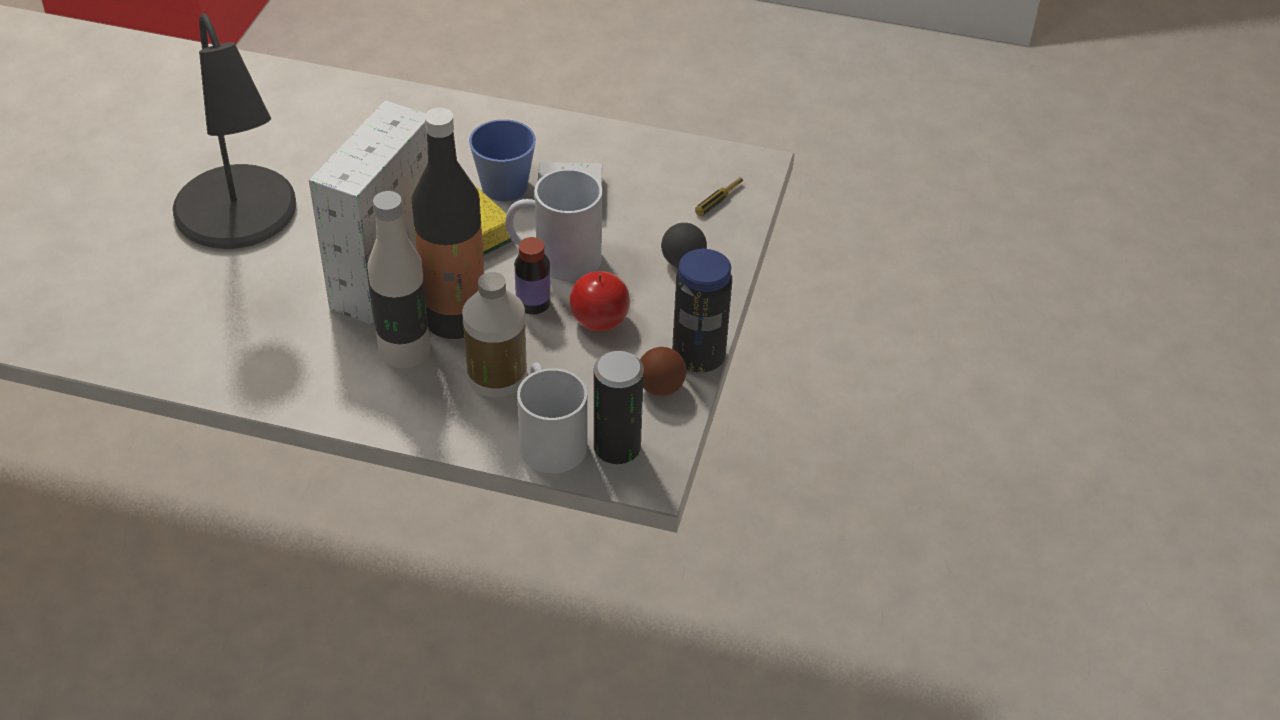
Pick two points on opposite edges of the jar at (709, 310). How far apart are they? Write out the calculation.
Physical size: about 6.2 cm
Edges: (674, 308), (729, 312)
Apparent size = sqrt((729 - 674)^2 + (312 - 308)^2) = 55 px
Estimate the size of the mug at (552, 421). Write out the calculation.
Physical size: about 11.5 cm
Edges: (552, 368), (552, 473)
Apparent size = 473 - 368 = 105 px
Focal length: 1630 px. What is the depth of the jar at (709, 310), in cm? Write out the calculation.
Depth = focal length * physical size / apparent size = 1630 * 6.2 / 55 = 183.7 cm
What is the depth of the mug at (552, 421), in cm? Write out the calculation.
Depth = focal length * physical size / apparent size = 1630 * 11.5 / 105 = 178.5 cm
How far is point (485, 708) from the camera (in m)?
2.452
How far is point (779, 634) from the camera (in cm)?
255.6
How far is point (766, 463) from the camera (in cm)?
279.6
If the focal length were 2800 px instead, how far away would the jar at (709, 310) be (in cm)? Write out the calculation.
Depth = focal length * physical size / apparent size = 2800 * 6.2 / 55 = 315.6 cm
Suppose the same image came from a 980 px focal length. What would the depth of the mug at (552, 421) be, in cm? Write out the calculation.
Depth = focal length * physical size / apparent size = 980 * 11.5 / 105 = 107.3 cm
